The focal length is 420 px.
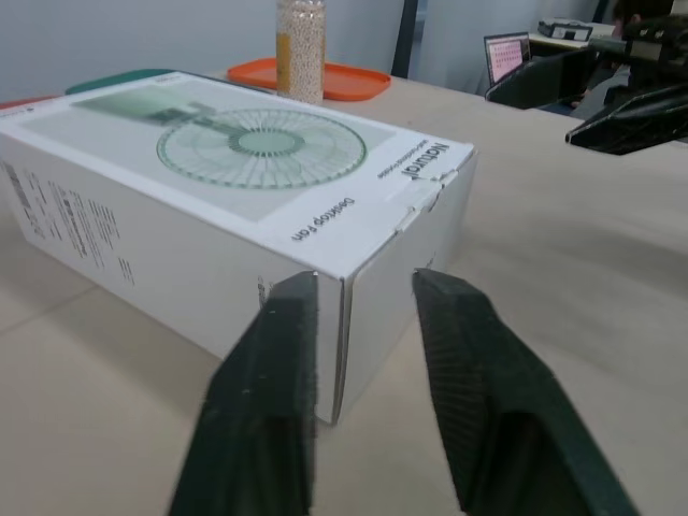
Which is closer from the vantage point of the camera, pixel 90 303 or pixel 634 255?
pixel 90 303

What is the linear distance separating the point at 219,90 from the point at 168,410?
0.22m

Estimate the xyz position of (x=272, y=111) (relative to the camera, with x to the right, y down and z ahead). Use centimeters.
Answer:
(-4.6, -9.3, 26.7)

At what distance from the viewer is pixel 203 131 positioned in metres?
0.23

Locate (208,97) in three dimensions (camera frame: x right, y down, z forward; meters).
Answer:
(-0.092, -0.107, 0.281)

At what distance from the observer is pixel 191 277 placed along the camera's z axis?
185 millimetres

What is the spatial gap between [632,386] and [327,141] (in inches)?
8.05

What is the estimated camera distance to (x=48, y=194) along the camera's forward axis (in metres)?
0.22

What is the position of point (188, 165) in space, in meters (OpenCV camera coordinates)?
(-0.072, -0.043, 0.194)

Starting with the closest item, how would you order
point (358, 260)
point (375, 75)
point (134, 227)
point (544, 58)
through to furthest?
point (358, 260)
point (134, 227)
point (544, 58)
point (375, 75)

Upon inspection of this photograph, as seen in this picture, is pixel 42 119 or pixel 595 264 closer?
pixel 42 119

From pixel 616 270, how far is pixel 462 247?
0.11m

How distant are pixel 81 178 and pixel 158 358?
0.303 ft

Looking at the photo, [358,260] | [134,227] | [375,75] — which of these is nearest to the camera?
[358,260]

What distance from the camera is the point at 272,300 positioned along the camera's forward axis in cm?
8.2

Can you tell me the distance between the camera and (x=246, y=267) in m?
0.16

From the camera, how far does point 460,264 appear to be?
0.29 m

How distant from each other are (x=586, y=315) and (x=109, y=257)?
276 mm

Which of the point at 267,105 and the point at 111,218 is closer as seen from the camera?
the point at 111,218

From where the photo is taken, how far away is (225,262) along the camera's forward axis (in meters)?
0.17

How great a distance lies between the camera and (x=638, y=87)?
236 mm

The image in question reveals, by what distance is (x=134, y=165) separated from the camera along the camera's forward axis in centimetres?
19.1

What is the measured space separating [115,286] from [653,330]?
1.027 feet
